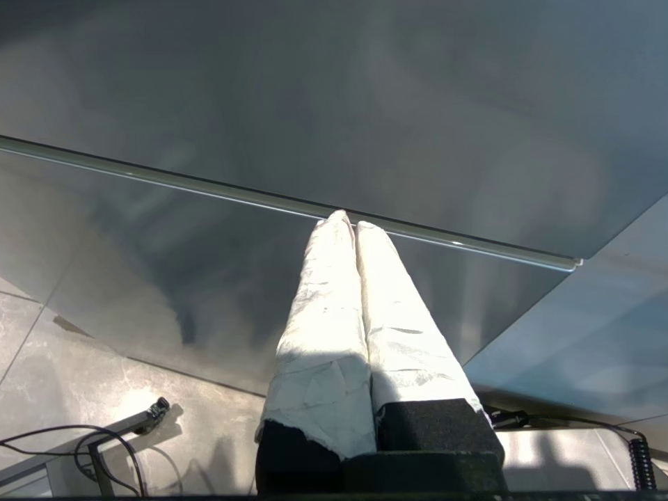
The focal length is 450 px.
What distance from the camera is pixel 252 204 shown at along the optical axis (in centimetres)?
27.8

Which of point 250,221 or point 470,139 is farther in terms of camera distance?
point 250,221

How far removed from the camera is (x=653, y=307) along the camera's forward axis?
355 millimetres

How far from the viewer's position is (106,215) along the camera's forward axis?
336 millimetres

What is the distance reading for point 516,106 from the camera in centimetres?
17.6

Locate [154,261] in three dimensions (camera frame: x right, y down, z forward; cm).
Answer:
(-16.2, 1.0, 39.6)

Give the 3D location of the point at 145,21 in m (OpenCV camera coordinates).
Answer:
(-0.076, -0.092, 0.178)

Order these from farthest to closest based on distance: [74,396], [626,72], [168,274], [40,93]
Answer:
[74,396] > [168,274] > [40,93] > [626,72]

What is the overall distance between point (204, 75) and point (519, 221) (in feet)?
0.558

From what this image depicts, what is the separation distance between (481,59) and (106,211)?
0.927ft

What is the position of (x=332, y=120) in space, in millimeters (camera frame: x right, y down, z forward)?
(-1, -58, 203)

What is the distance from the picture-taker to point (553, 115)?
176mm

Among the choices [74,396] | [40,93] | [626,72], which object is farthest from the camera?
[74,396]

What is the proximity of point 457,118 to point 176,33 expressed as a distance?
4.69 inches

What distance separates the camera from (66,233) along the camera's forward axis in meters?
0.382

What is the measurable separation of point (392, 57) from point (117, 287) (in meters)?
0.414

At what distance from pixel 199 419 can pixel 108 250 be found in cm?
56.1

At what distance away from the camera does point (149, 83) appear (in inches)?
8.19

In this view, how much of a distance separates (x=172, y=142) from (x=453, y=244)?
169 mm

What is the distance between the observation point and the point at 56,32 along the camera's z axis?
0.193 m

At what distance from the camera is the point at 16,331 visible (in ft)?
3.047

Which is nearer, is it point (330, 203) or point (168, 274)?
point (330, 203)

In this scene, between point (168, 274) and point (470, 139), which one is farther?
point (168, 274)
